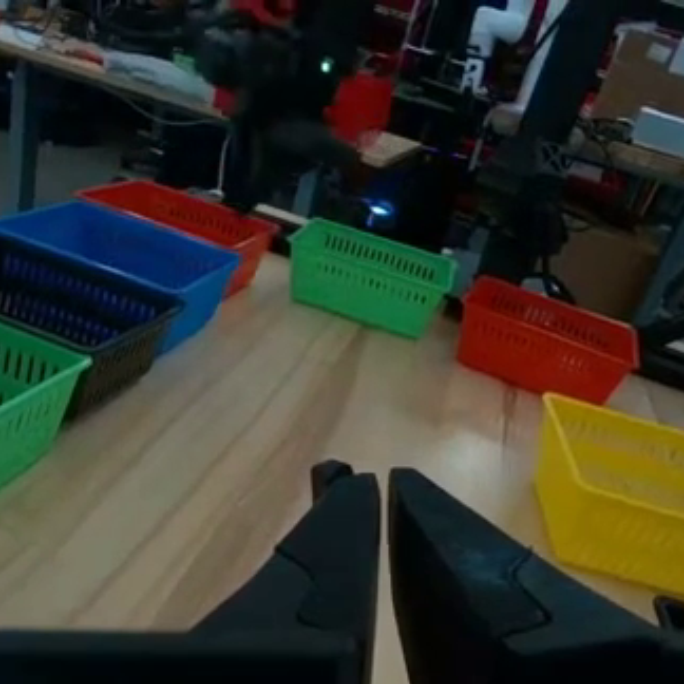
<question>So to get the red basket at (541, 345) to the yellow basket at (672, 514), are we moving it closer to the camera or farther from the camera?</question>
<answer>closer</answer>
<question>Judging by the image, which way, down or up, should the yellow basket at (672, 514) go to reach the black basket at (77, 305)?</question>
<answer>up</answer>
<question>Is the green basket at (362, 275) too wide for the fingers, given they open to 0.09 m?</question>
<answer>Yes.</answer>
<question>versus the green basket at (362, 275), is the yellow basket at (672, 514) farther or closer in camera depth?</question>
<answer>closer</answer>
<question>Is the width of the red basket at (541, 345) smaller than 0.32 m?</question>
<answer>Yes.</answer>
